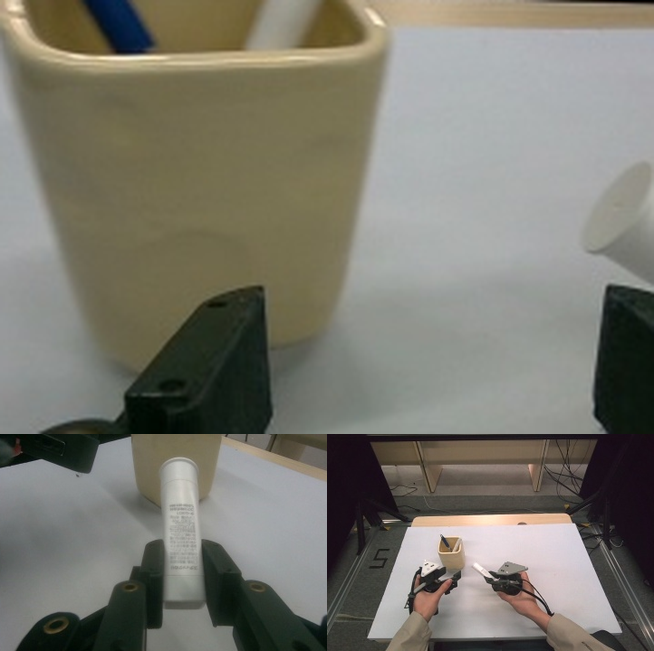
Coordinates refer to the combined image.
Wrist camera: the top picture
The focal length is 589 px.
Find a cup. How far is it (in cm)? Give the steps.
Position in the image: (190, 165)
Opposite edges: (36, 167), (366, 167)
Span in pixels = 366 - 36 = 330 px
Physical span ~ 7.8 cm
Distance from the camera = focal length * physical span / span in pixels = 589 * 7.8 / 330 = 13.9 cm
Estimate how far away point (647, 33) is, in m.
0.500
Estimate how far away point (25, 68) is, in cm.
11.1
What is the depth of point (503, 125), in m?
0.348
